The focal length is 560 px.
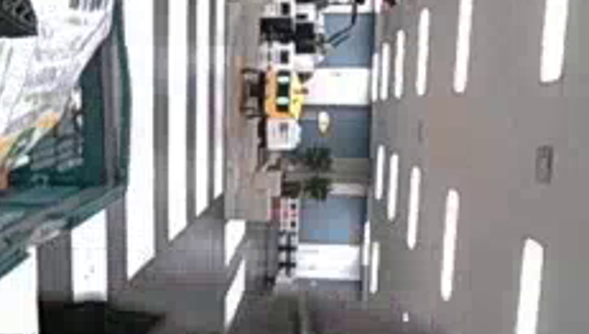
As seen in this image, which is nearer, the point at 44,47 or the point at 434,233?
the point at 44,47

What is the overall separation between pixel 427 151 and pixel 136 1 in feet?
18.76

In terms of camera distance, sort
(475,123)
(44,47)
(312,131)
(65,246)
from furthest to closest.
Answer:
1. (312,131)
2. (475,123)
3. (65,246)
4. (44,47)

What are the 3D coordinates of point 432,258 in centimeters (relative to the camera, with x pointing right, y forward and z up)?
(176.8, 737.1, -120.1)

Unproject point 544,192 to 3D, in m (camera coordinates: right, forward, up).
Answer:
(1.749, 4.087, -0.184)

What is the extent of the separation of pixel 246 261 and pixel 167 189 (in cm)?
508.6

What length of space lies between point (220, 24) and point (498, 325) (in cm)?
398.3

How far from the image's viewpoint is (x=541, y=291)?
401.1 centimetres

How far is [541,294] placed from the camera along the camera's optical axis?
4007 mm

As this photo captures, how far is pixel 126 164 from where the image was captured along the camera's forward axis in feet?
1.62

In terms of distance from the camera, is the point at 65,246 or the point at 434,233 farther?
the point at 434,233

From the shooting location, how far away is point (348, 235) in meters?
11.73

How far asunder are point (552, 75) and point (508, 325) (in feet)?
6.56

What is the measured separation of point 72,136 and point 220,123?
5.67m

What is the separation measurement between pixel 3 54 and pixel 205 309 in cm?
563.9

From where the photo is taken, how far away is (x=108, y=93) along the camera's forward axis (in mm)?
474

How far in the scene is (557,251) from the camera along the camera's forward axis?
3818mm

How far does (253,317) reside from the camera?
0.78 m

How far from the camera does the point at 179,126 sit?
14.143ft

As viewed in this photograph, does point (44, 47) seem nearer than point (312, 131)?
Yes

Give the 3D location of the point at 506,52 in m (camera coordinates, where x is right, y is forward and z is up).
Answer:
(1.810, 5.012, 0.989)

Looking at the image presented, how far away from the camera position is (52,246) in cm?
221.1

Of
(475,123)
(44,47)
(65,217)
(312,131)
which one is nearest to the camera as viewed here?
(44,47)
